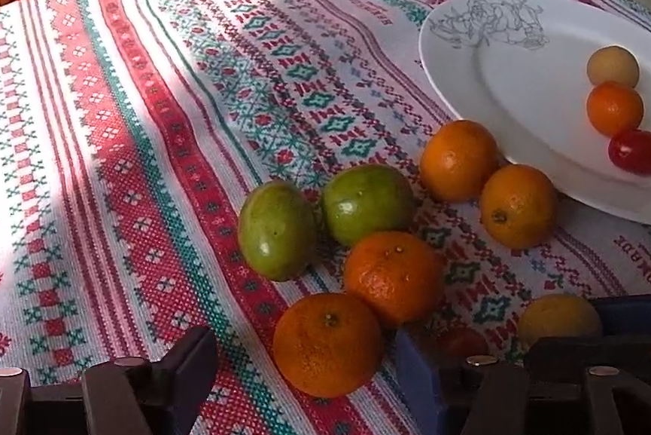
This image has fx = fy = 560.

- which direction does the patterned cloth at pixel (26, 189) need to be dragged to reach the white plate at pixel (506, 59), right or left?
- right
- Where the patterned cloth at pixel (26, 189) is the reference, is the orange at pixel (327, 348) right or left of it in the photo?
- right
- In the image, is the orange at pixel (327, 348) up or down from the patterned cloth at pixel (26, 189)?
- down
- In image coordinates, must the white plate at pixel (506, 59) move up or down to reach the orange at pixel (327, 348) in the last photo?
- down
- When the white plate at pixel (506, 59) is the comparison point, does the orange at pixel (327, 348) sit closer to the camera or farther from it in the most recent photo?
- closer
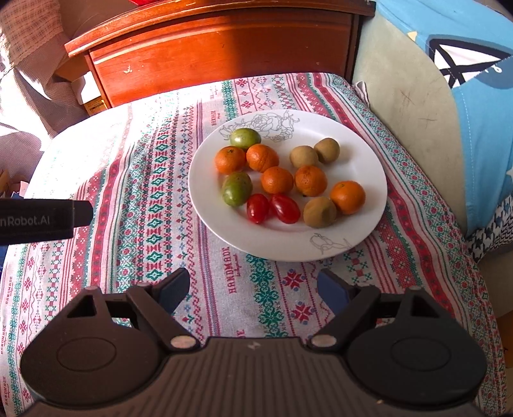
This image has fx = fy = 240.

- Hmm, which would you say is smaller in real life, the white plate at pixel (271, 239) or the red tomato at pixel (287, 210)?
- the red tomato
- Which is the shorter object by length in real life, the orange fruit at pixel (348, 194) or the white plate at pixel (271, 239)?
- the orange fruit
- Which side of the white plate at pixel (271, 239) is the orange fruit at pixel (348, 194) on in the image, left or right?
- right
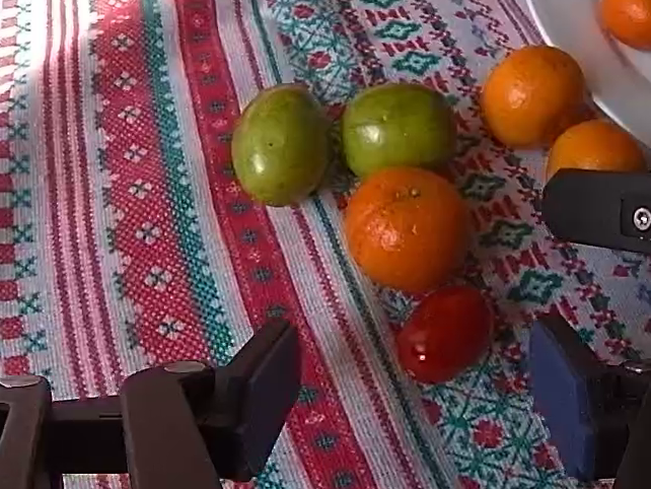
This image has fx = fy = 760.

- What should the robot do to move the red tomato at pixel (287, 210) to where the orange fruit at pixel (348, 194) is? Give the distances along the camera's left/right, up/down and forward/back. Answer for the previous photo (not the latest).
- right: 5.2 cm, up: 1.4 cm, back: 0.8 cm
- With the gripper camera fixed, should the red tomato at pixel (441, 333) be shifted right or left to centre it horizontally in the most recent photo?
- left
